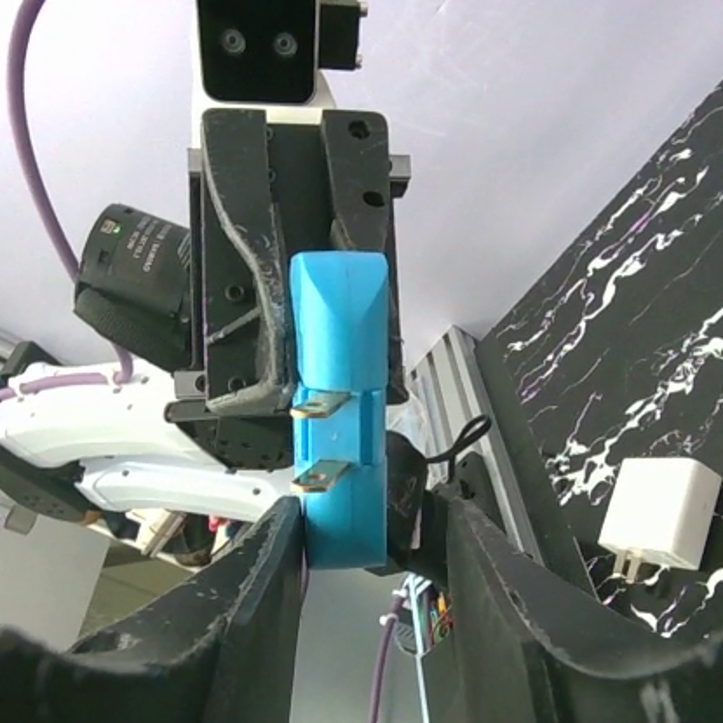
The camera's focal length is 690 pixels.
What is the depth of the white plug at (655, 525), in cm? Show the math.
Real size: about 6.1 cm
Edge pixels: (646, 562), (674, 459)
Apparent size = sqrt((674 - 646)^2 + (562 - 459)^2) = 107 px
Distance = focal length * real size / apparent size = 690 * 6.1 / 107 = 39.3 cm
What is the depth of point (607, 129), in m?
0.646
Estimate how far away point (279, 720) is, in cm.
11.3
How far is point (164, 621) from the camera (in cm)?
8.0
